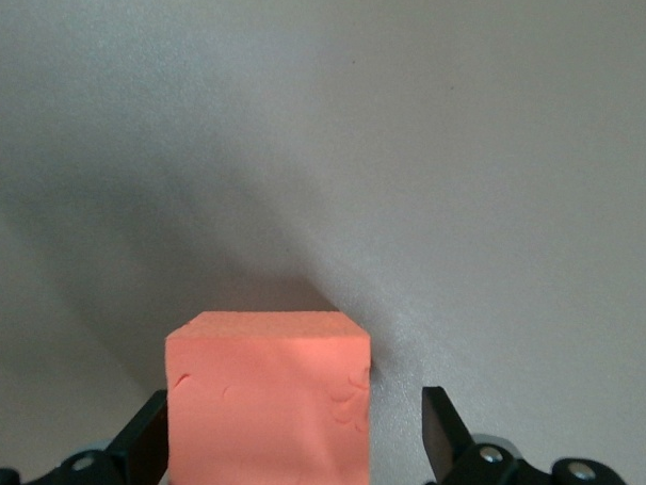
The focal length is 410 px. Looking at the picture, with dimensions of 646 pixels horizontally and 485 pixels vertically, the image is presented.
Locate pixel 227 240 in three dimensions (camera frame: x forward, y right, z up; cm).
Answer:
(17.8, -4.1, 0.1)

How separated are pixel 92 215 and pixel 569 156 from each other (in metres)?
0.219

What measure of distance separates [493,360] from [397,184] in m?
0.093

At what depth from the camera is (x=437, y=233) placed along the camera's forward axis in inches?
7.41

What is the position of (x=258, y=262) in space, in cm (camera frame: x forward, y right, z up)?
(17.9, -2.8, -0.9)

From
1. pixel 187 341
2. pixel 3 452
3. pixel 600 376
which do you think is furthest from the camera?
pixel 600 376

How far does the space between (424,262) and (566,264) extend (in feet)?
0.233

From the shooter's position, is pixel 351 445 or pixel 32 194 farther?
pixel 32 194

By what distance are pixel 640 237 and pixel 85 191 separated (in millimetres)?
258

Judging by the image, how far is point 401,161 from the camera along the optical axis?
0.187 meters

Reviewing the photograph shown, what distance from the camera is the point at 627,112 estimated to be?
20.1cm

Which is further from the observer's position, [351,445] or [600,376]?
[600,376]

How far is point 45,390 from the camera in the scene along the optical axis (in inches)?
6.59

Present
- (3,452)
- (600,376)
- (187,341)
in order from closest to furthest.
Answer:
(187,341)
(3,452)
(600,376)

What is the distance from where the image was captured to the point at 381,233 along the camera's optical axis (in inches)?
7.29

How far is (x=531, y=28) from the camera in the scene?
0.197 m

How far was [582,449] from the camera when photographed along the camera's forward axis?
7.58 inches

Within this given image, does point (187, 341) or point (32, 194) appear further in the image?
point (32, 194)

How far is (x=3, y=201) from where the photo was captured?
16.8cm

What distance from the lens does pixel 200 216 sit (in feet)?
0.580

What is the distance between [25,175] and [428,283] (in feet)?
0.581

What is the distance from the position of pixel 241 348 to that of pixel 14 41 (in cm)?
16.3

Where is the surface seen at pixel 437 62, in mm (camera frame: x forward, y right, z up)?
(191, 53, 84)
